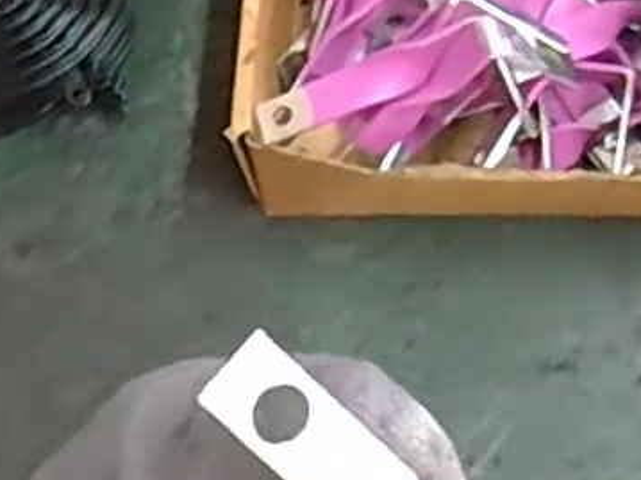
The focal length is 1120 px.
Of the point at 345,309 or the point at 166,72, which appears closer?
the point at 345,309

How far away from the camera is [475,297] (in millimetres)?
383

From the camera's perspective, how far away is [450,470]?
0.22m

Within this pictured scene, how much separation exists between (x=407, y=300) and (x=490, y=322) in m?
0.03

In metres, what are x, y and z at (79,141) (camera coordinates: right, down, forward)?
(-0.090, -0.037, 0.423)

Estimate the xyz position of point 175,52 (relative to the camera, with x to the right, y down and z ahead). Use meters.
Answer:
(-0.057, -0.073, 0.437)

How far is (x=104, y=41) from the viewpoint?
427 mm

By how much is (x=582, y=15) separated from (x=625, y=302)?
0.10 metres

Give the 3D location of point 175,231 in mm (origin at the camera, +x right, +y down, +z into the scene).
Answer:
(-52, -3, 408)

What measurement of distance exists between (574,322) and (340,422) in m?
0.20

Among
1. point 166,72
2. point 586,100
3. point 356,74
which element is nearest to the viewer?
point 356,74

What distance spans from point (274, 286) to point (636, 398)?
0.423 ft

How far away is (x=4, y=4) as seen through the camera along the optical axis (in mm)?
421

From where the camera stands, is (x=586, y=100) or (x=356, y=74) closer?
(x=356, y=74)

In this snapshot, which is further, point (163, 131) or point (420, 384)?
point (163, 131)

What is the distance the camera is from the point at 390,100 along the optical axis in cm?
34.9

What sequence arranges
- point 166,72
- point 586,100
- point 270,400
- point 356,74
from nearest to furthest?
point 270,400 < point 356,74 < point 586,100 < point 166,72

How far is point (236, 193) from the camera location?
1.340 ft

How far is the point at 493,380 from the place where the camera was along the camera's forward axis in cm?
37.1

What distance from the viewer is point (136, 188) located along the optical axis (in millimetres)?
415

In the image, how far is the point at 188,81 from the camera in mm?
433

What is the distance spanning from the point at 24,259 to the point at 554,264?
0.617ft

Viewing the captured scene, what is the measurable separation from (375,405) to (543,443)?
16.0 centimetres
